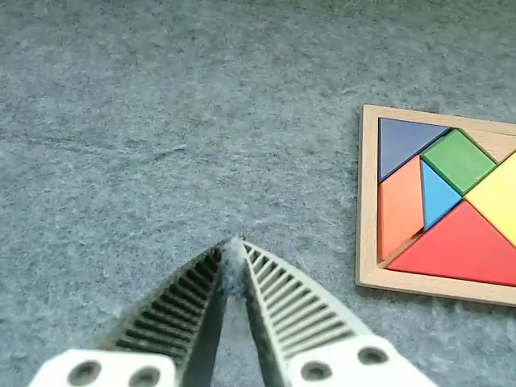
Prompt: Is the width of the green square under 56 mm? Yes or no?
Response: yes

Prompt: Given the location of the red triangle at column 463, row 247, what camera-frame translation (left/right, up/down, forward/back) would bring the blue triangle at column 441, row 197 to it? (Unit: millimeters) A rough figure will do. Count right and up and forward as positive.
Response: +7, -29, -12

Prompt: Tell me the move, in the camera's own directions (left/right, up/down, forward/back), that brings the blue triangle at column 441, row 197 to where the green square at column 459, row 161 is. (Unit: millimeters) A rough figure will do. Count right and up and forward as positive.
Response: +16, +23, +9

